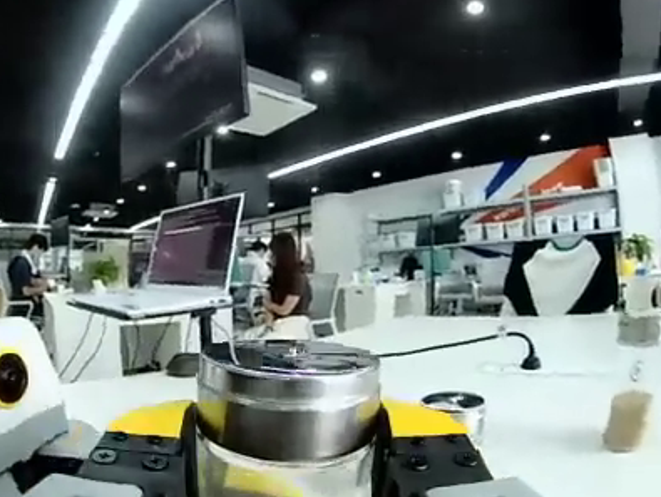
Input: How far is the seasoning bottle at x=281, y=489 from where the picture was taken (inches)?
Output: around 3.2 inches
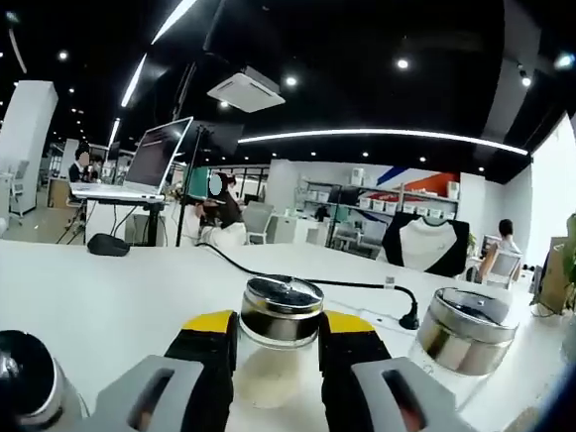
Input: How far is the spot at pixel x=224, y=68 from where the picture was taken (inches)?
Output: around 94.9 inches
